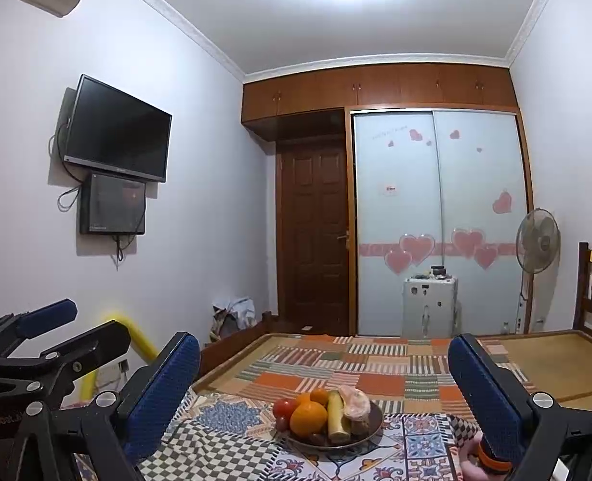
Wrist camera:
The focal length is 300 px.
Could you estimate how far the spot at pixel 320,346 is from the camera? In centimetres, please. 146.2 cm
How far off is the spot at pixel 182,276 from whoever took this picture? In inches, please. 76.3 in
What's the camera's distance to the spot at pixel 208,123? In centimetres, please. 222.8 cm
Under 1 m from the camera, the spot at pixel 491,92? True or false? False
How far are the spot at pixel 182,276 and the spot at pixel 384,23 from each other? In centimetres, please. 241.0 cm
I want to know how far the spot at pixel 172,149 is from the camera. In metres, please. 1.841 m
